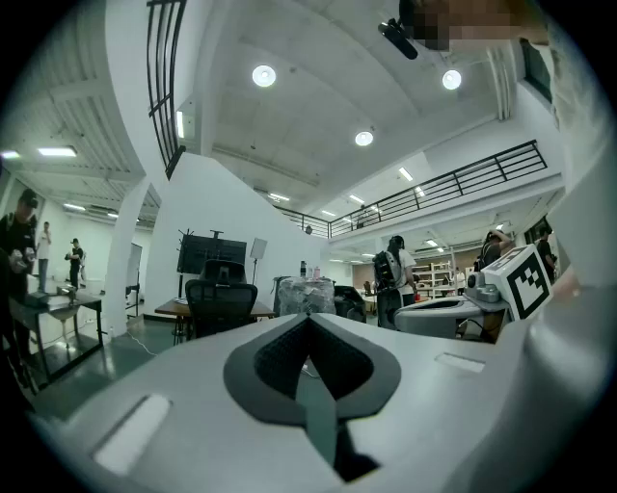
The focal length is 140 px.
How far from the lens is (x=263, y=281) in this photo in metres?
2.834

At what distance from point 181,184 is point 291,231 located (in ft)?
8.891

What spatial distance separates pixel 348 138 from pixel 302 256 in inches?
186.48

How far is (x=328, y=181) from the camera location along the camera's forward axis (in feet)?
23.659

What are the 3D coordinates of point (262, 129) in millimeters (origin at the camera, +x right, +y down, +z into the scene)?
(-1666, -4156, 4411)

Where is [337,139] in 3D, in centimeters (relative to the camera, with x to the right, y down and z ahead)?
(114.0, -393.3, 477.9)

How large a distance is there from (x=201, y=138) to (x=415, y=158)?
7.734 meters

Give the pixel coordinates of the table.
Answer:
(177,309)

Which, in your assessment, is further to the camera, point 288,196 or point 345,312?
point 288,196

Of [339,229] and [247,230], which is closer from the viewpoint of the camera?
[247,230]

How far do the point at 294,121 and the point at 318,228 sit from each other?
430.7 centimetres

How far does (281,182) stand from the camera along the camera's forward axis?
7.275 m

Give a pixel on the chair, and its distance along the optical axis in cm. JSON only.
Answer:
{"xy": [221, 302], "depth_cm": 89.3}

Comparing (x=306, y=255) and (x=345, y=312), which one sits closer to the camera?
(x=345, y=312)

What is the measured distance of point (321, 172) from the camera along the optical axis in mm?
6700

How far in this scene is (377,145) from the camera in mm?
4711

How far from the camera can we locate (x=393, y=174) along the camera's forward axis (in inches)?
226.98

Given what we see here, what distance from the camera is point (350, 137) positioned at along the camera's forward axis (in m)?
4.621

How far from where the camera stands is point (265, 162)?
6.036 metres
